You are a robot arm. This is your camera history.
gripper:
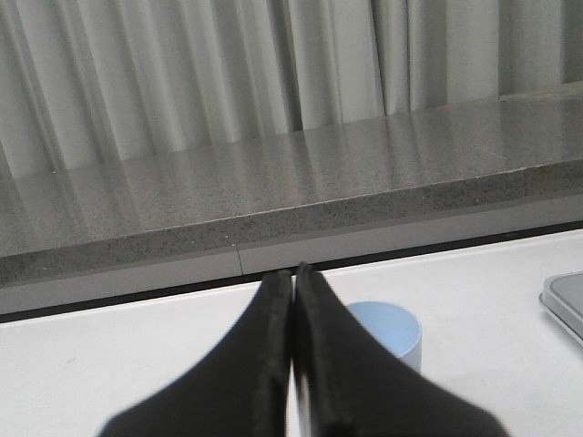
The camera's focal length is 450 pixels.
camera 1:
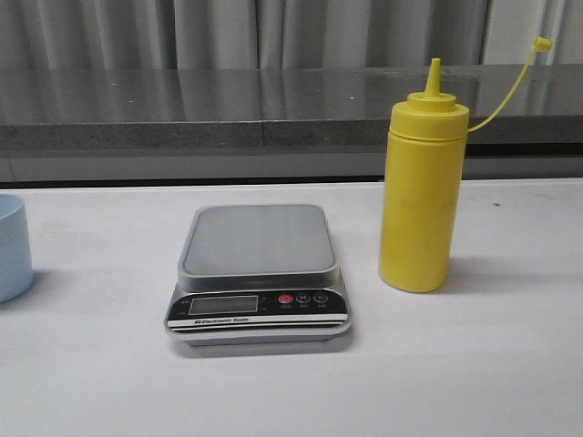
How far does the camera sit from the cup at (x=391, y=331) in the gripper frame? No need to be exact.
approx. 35 cm

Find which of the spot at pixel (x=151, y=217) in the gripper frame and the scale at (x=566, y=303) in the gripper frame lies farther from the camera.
the spot at pixel (x=151, y=217) in the gripper frame

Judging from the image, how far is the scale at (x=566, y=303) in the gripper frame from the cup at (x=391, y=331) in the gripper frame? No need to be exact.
approx. 16 cm

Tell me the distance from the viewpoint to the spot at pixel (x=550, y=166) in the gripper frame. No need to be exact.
approx. 55 cm

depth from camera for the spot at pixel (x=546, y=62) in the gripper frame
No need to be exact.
approx. 113 cm

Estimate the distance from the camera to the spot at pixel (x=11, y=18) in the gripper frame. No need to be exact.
approx. 104 cm

